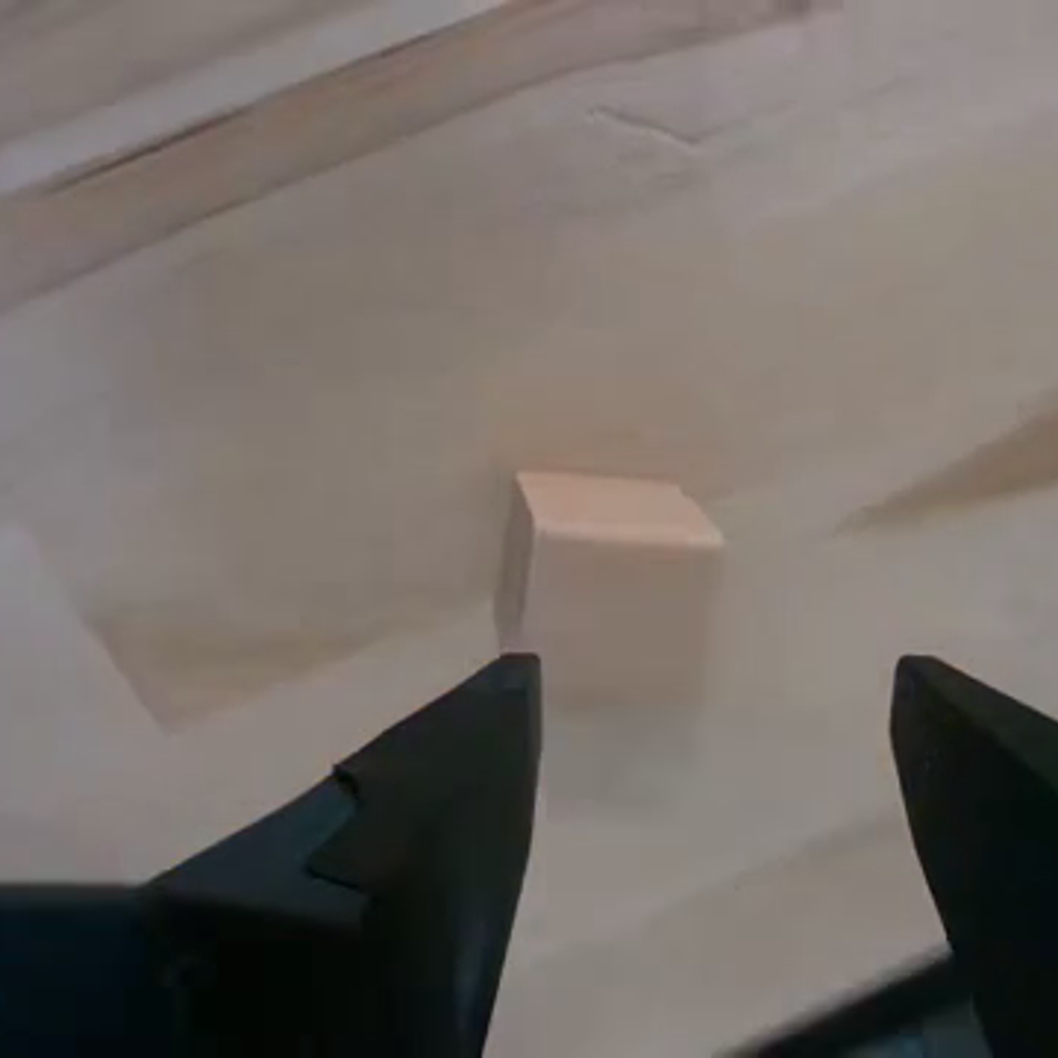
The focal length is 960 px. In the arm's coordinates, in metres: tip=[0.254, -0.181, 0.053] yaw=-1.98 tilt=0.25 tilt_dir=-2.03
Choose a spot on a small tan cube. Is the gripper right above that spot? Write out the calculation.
Small tan cube: at (615, 574)
Spot straight below the gripper: (651, 579)
Error right in the image ≈ -0.005 m
Error up in the image ≈ 0.001 m
Image right, in the arm's axes = (cos(yaw), sin(yaw)) = (cos(-1.98), sin(-1.98)) = (-0.398, -0.917)
Image up, in the arm's axes = (-sin(yaw), cos(yaw)) = (0.917, -0.398)
Move = error right × image right + error up × image up = -0.005 × (-0.398, -0.917) + 0.001 × (0.917, -0.398) = (0.003, 0.004) m
Goal = tip + move = (0.254, -0.181) + (0.003, 0.004) = (0.257, -0.177) m
Distance to move = √(0.003² + 0.004²) = 0.005 m
Lined up (within 0.02 m)? 0.005 < 0.02, so yes
